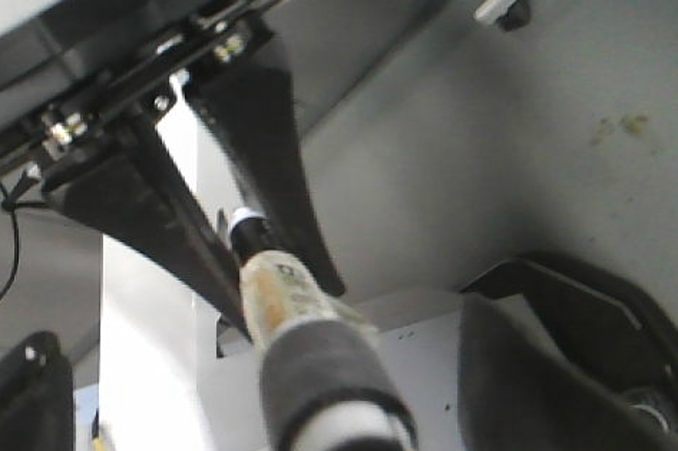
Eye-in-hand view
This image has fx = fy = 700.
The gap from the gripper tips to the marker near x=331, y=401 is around 16 mm.
